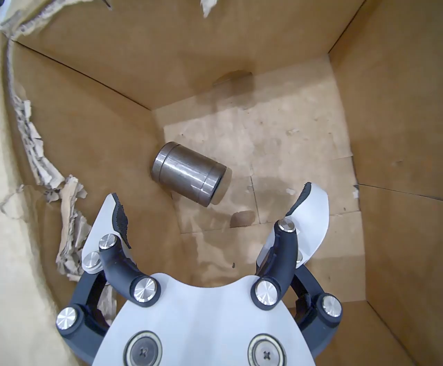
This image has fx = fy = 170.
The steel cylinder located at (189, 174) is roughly 49 millimeters across.
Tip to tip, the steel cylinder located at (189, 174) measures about 93 millimeters.
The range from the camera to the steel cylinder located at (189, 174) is 171 millimeters.
